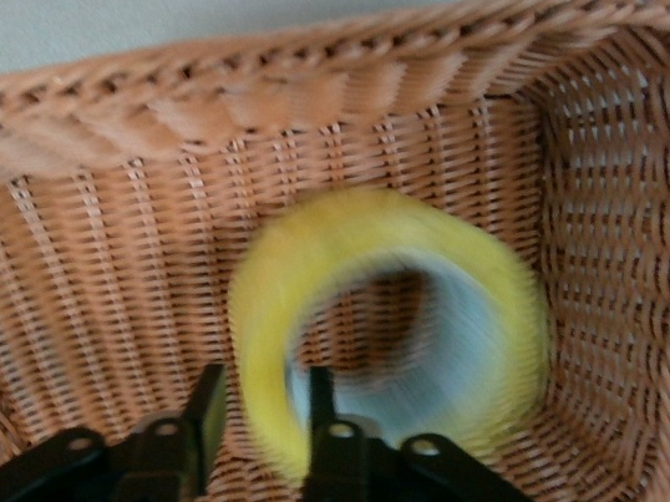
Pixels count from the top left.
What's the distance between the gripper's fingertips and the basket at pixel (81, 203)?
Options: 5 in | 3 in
5 in
